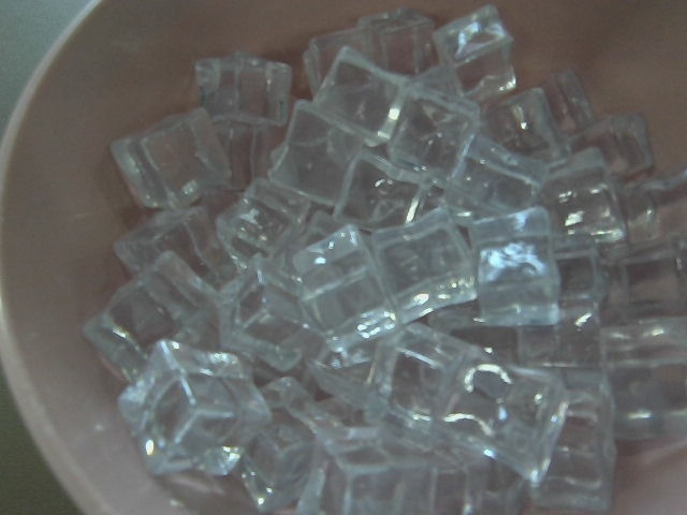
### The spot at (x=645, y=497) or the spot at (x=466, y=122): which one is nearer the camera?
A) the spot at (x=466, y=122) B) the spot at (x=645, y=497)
B

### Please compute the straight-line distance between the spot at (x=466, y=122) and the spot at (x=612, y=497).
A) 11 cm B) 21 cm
A

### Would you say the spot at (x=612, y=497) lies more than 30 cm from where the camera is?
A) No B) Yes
A

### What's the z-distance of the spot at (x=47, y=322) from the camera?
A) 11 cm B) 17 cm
A

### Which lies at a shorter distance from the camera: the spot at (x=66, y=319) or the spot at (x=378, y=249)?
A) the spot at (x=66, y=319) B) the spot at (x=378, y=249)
A

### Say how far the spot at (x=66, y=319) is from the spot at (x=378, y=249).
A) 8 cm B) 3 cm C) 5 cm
A

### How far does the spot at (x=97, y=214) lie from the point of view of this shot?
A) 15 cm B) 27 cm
A

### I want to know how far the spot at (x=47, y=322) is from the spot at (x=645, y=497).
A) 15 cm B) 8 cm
A

